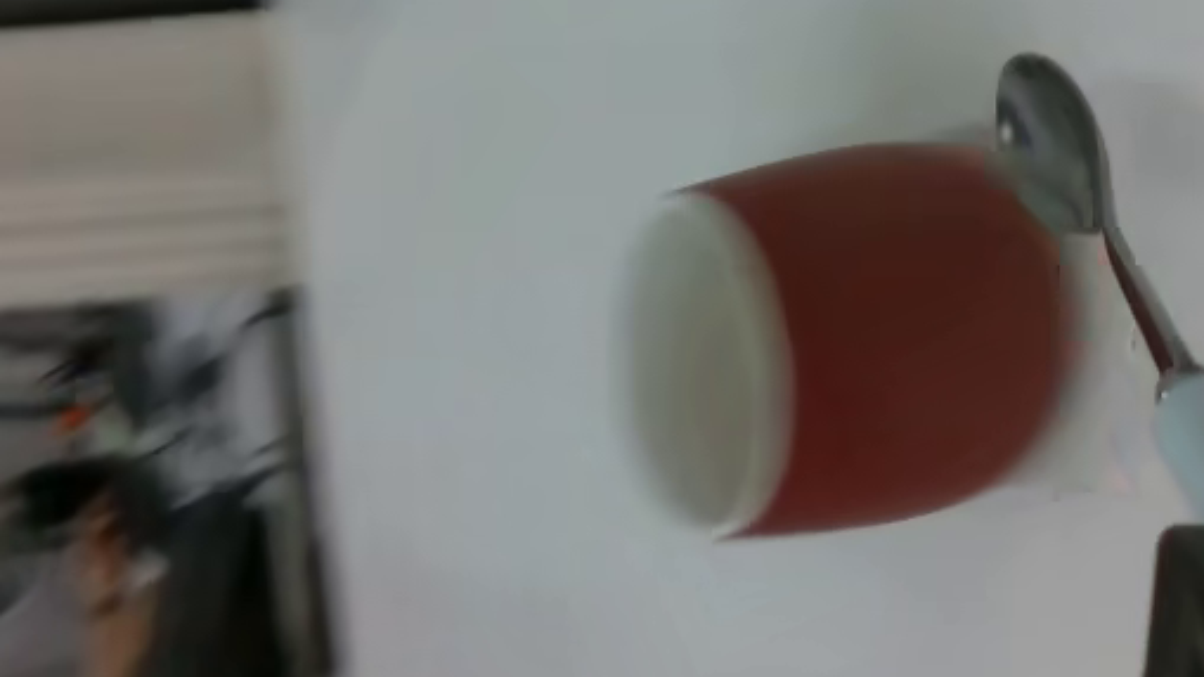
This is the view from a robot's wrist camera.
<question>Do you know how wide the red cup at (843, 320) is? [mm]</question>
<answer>106 millimetres</answer>
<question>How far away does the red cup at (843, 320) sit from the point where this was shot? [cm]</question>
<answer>30.8 centimetres</answer>
